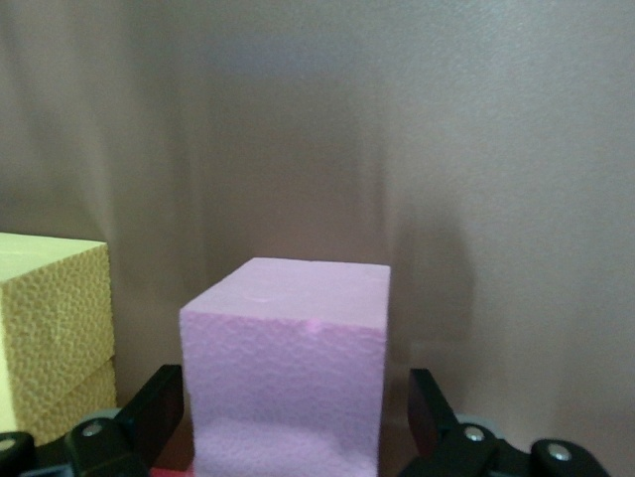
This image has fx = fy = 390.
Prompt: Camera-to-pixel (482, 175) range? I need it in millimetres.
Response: 147 millimetres

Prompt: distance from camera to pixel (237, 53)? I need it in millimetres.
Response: 152 millimetres

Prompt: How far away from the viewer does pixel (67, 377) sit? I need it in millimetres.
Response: 161 millimetres

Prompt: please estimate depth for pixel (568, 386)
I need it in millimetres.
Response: 158 millimetres

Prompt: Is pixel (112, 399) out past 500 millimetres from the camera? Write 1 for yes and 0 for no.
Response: 0

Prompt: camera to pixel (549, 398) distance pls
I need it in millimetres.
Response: 161 millimetres

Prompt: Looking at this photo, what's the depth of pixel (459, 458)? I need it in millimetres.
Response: 93 millimetres

